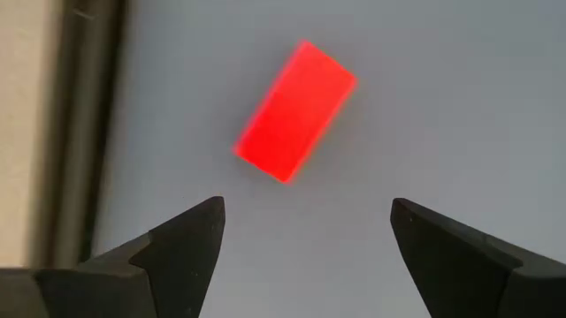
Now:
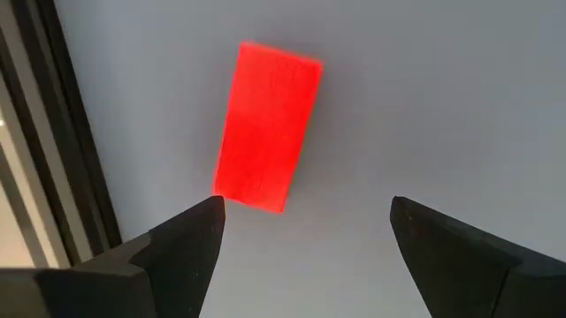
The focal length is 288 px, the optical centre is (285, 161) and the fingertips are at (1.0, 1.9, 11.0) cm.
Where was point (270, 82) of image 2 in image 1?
[311, 80]
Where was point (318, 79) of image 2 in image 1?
[350, 86]
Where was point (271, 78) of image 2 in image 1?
[314, 77]
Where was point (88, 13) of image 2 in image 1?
out of view
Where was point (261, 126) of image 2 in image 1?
[292, 113]
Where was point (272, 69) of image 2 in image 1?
[317, 70]
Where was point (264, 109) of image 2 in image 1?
[299, 101]
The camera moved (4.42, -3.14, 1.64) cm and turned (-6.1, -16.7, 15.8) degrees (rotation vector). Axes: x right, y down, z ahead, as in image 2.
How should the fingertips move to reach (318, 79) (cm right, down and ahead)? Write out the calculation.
Same point in image 1: (350, 86)
Lens distortion: small
Without the rotation = (350, 86) rotated by (6.1, 16.7, -15.8) degrees = (419, 12)
Parallax in x = 419 - 318 = 101 px
Pixels from centre = 419 - 285 = 134 px
Depth = (focal length * move right - pixels from centre * move ahead) / parallax = (288 * 4.42 - 134 * 1.64) / 101 = (1272.96 - 219.76) / 101 = 1053.2 / 101 = 10.4 cm
Right of the camera = (x - centre x) * depth / focal length = (318 - 285) * 10.4 / 288 = 1.2 cm
Down from the camera = (y - centre y) * depth / focal length = (79 - 161) * 10.4 / 288 = -3.0 cm
Offset = (right, down, depth) - fingertips = (1.2, -3.0, 10.4) - (1.0, 1.9, 11.0) = (0.2, -4.9, -0.6) cm
Between the fingers? no
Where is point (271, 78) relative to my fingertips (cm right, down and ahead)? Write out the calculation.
Same point in image 1: (314, 77)
Lens distortion: small
Without the rotation = (314, 77) rotated by (6.1, 16.7, -15.8) degrees = (374, 18)
Parallax in x = 374 - 271 = 103 px
Pixels from centre = 374 - 285 = 89 px
Depth = (focal length * move right - pixels from centre * move ahead) / parallax = (288 * 4.42 - 89 * 1.64) / 103 = (1272.96 - 145.96) / 103 = 1127 / 103 = 10.9 cm
Right of the camera = (x - centre x) * depth / focal length = (271 - 285) * 10.9 / 288 = -0.5 cm
Down from the camera = (y - centre y) * depth / focal length = (78 - 161) * 10.9 / 288 = -3.1 cm
Offset = (right, down, depth) - fingertips = (-0.5, -3.1, 10.9) - (1.0, 1.9, 11.0) = (-1.5, -5.0, -0.1) cm
Between the fingers? no
